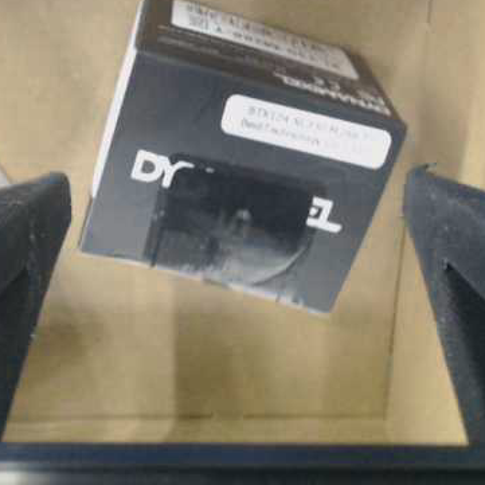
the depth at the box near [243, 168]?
181 millimeters
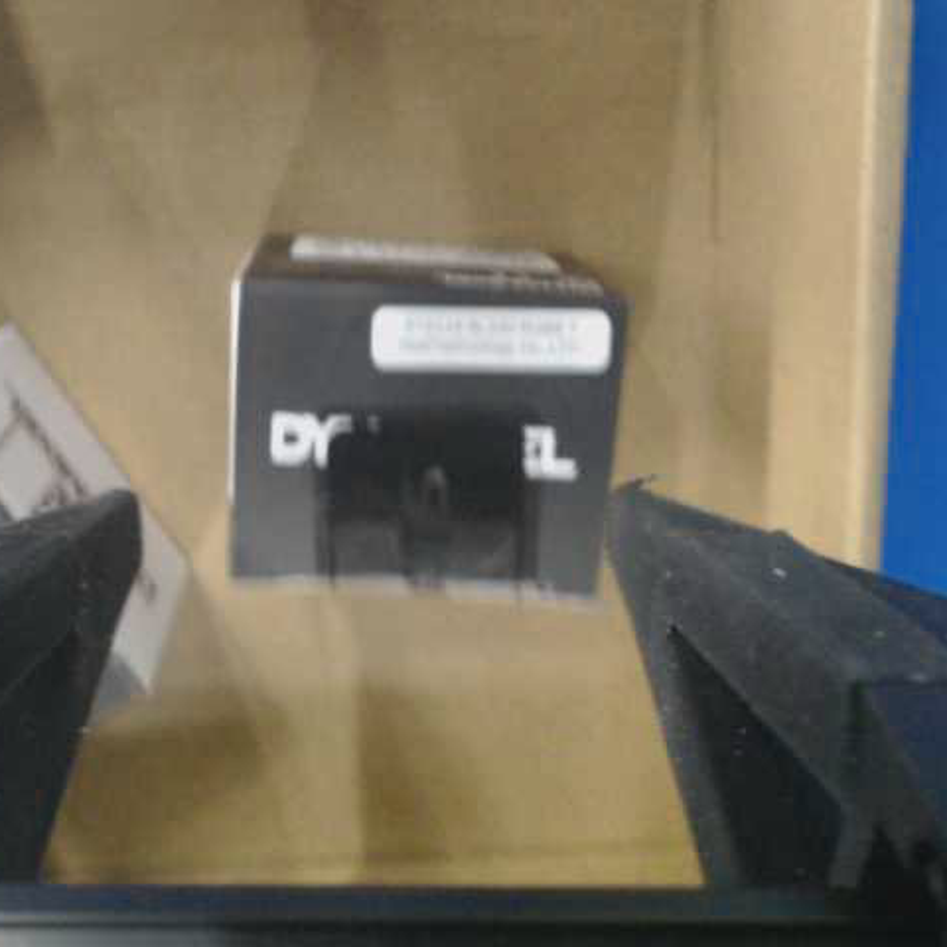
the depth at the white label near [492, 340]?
188 millimeters
